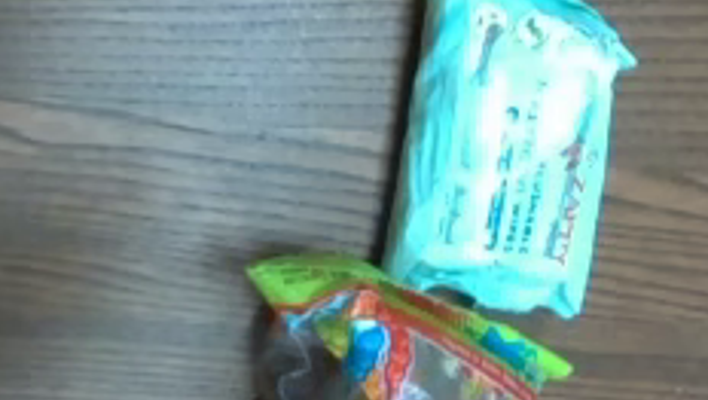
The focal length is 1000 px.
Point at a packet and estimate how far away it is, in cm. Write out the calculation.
Location: (492, 227)
Edge pixels: (410, 113), (606, 142)
Size in pixels = sqrt((606 - 410)^2 + (142 - 113)^2) = 198 px
Physical size ≈ 6.9 cm
Distance = focal length * physical size / size in pixels = 1000 * 6.9 / 198 = 34.8 cm
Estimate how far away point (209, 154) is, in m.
0.350
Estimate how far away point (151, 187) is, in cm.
34.7
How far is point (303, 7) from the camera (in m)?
0.353
